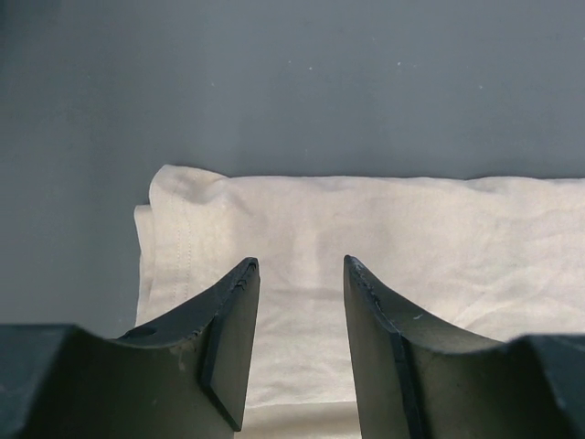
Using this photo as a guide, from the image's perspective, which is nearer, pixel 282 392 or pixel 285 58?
pixel 282 392

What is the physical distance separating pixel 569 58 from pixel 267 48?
0.196 meters

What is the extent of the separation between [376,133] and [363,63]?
0.048 m

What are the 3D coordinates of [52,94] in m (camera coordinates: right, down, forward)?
(-0.163, -0.084, 0.235)

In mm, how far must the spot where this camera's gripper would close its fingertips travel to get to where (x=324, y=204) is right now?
76

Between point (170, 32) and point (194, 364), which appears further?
point (170, 32)

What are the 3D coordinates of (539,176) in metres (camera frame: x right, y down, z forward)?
(0.153, -0.028, 0.223)

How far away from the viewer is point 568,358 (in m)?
0.032

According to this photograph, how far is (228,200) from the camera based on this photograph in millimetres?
216

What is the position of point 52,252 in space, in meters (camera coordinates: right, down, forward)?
(-0.158, 0.021, 0.228)

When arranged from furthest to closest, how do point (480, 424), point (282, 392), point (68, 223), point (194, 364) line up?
point (68, 223)
point (282, 392)
point (194, 364)
point (480, 424)

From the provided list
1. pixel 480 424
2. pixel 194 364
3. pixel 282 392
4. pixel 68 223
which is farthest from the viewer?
pixel 68 223

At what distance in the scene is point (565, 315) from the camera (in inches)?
8.27

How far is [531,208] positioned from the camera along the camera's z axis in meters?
0.217

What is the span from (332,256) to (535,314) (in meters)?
0.125

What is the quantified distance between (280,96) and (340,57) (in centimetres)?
4.7

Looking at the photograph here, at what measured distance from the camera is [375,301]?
96mm

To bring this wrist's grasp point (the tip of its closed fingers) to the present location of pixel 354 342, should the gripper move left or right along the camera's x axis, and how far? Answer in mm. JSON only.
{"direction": "right", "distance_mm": 18}

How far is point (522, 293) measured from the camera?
21.2 centimetres

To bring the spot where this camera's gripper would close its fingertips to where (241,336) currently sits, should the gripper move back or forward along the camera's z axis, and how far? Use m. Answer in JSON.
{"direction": "back", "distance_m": 0.038}

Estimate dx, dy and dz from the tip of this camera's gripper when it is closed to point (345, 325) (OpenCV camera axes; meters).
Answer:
(0.027, 0.043, 0.063)

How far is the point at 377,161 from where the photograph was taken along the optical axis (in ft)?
0.744

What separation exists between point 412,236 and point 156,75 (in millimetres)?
195

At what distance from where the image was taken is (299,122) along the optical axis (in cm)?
23.0

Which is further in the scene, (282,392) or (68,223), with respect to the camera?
(68,223)

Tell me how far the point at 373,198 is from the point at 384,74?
0.084 metres

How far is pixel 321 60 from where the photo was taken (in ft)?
0.763
